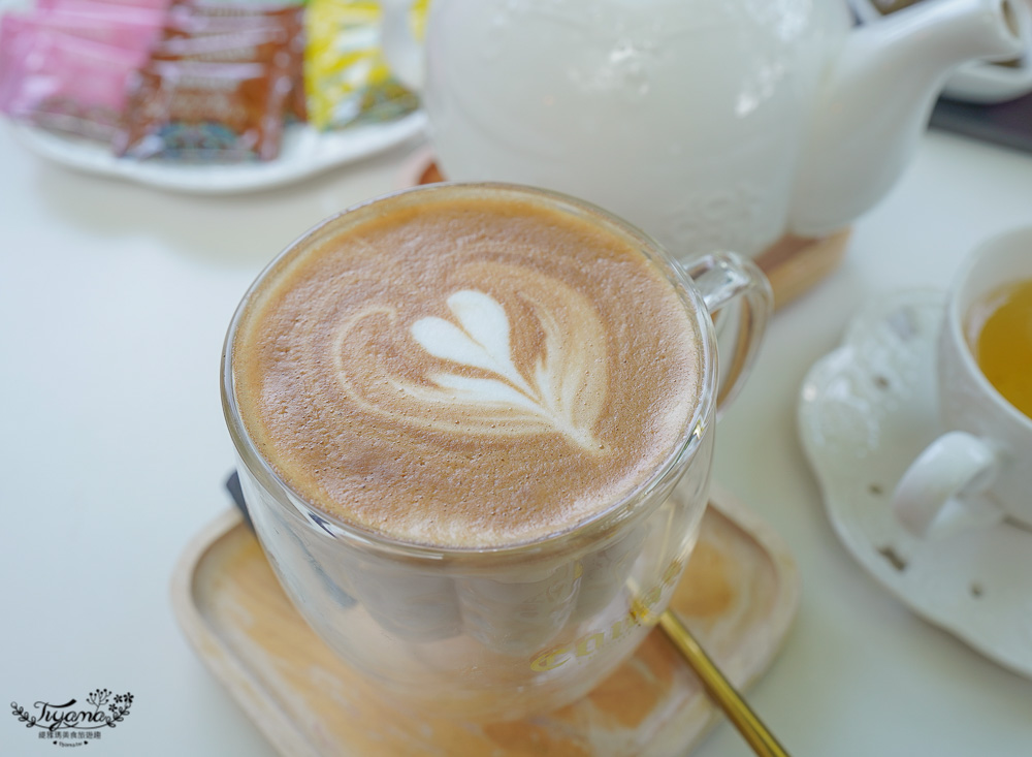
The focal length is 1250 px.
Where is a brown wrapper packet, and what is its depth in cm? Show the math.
Pixel: (205, 112)
Opposite edges: (125, 118), (284, 103)
Apparent size = √((284 − 125)² + (118 − 103)²) = 160 px
True size ≈ 5.5 cm
Depth = focal length × true size ÷ apparent size = 1250 × 5.5 ÷ 160 = 43.0 cm
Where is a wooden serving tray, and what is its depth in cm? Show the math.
Pixel: (774, 261)
Opposite edges: (406, 168), (833, 271)
Apparent size = √((833 − 406)² + (271 − 168)²) = 439 px
True size ≈ 13.6 cm
Depth = focal length × true size ÷ apparent size = 1250 × 13.6 ÷ 439 = 38.7 cm
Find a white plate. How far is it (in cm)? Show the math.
Pixel: (229, 177)
Opposite edges: (31, 149), (421, 130)
Apparent size = √((421 − 31)² + (149 − 130)²) = 390 px
True size ≈ 13.3 cm
Depth = focal length × true size ÷ apparent size = 1250 × 13.3 ÷ 390 = 42.6 cm
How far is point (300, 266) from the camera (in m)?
0.280
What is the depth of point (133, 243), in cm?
41.2
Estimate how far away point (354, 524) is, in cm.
24.1
